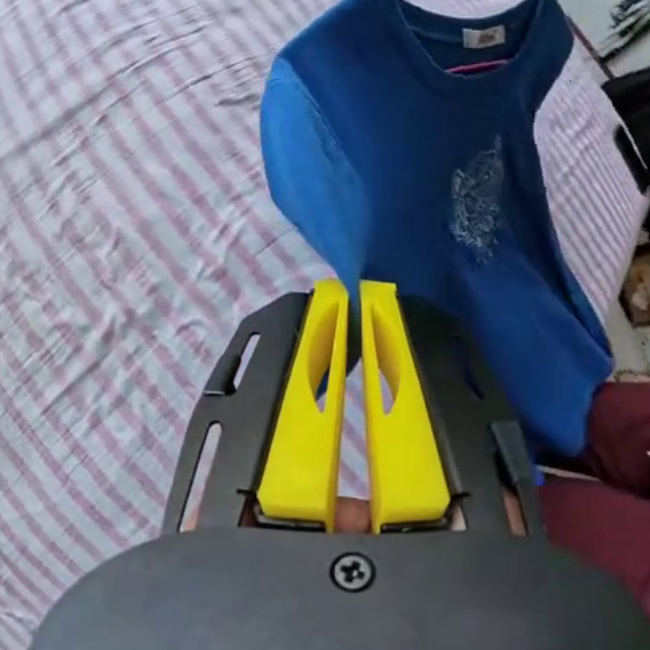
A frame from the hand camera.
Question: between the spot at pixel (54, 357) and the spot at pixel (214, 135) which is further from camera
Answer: The spot at pixel (214, 135)

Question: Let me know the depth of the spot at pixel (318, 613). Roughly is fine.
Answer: About 5 cm

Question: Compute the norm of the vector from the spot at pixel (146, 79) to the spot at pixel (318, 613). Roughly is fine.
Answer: About 58 cm

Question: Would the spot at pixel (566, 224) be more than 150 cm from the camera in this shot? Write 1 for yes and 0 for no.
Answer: 0

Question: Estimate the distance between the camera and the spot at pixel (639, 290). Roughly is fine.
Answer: About 161 cm

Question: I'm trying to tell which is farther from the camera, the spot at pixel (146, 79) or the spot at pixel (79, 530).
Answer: The spot at pixel (146, 79)

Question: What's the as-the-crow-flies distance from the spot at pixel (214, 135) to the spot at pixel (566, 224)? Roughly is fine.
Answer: About 69 cm

